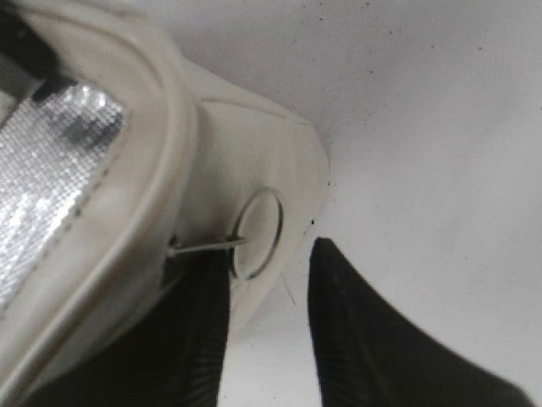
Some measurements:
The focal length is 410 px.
- In three-dimensional space, how far apart are point (201, 311) and point (390, 257)? In mm, please. Just the number.
= 114
- Order point (382, 359) and point (483, 294) by distance to the camera: which is closest?
= point (382, 359)
- I need to know if point (390, 257) is closer than 300 mm to the camera. (yes/no)
= yes
- How far is point (317, 315) from where the picture was taken? In mm, please. Just the number.
= 105
